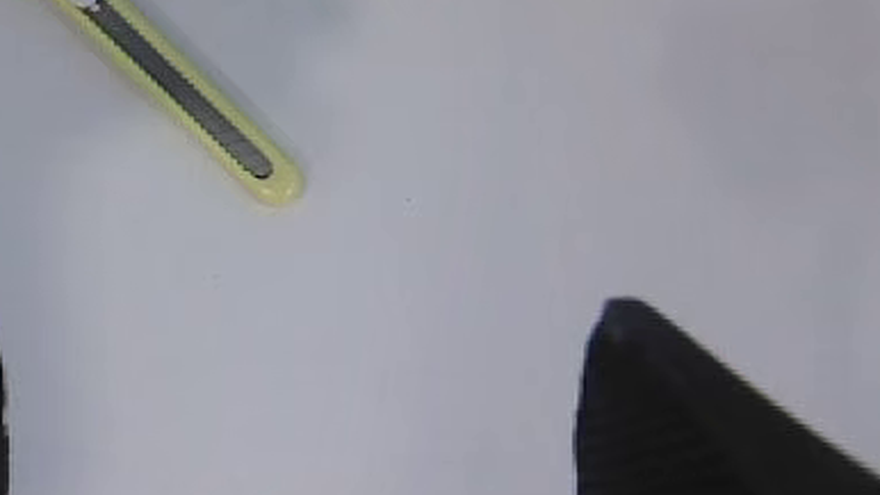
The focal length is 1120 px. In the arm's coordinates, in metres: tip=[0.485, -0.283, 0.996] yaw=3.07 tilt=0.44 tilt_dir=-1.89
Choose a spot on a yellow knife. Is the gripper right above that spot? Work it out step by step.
Yellow knife: at (137, 42)
Going straight down, the gripper lands at: (193, 186)
Error right in the picture ≈ -0.016 m
Error up in the picture ≈ 0.042 m
Picture right, in the arm's axes = (cos(yaw), sin(yaw)) = (cos(3.07), sin(3.07)) = (-0.997, 0.072)
Picture up, in the arm's axes = (-sin(yaw), cos(yaw)) = (-0.072, -0.997)
Move = error right × picture right + error up × picture up = -0.016 × (-0.997, 0.072) + 0.042 × (-0.072, -0.997) = (0.013, -0.043) m
New position = tip + move = (0.485, -0.283) + (0.013, -0.043) = (0.498, -0.326) m
Distance to move = √(0.013² + (-0.043)²) = 0.045 m
Lined up (within 0.02 m)? 0.045 ≥ 0.02, so no
